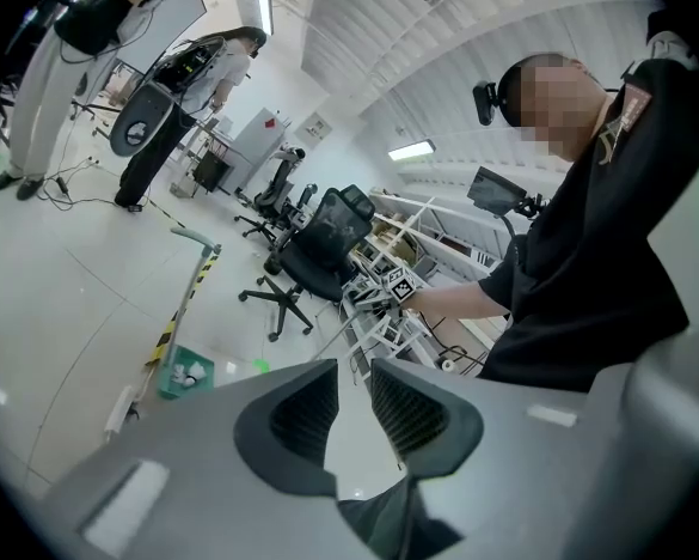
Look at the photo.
Q1. I want the one farther from the camera, point x=338, y=221 or point x=196, y=344.
A1. Point x=338, y=221.

Q2. hey which is further back, point x=293, y=272 or point x=234, y=144
A2. Point x=234, y=144.

Q3. Please tell me the depth of point x=312, y=244 as seen from the camera.
A3. 1.5 metres.

